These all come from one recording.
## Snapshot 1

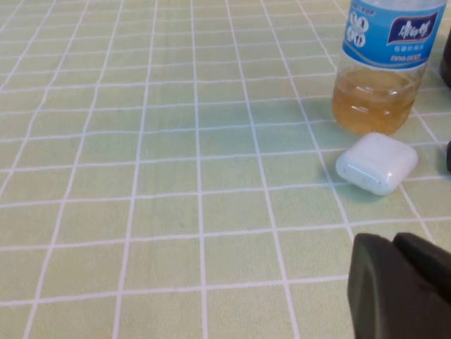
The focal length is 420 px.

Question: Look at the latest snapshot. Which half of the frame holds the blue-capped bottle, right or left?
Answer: right

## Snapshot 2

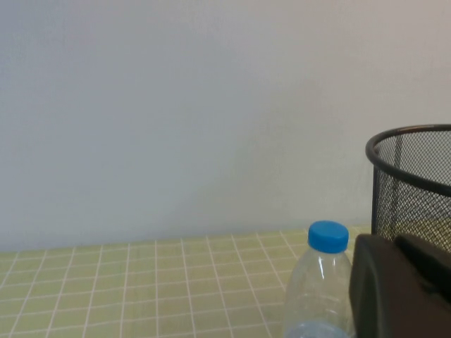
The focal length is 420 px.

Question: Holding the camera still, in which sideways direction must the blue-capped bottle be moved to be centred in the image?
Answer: left

